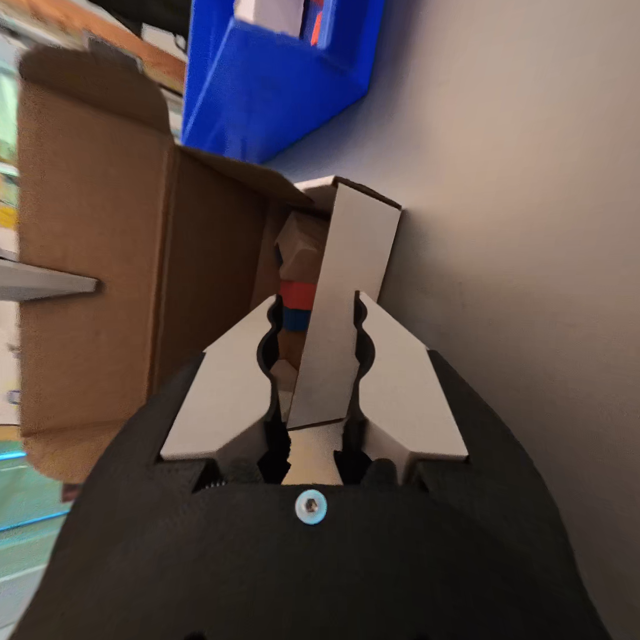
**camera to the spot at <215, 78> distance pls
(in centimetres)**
~19.8 cm.

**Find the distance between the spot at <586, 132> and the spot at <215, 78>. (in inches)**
~9.0 in.

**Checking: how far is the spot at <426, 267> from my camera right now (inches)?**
~6.1 in.

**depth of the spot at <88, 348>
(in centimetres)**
~12.9 cm.

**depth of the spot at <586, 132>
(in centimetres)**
~10.1 cm.

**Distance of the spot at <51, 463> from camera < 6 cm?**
No.

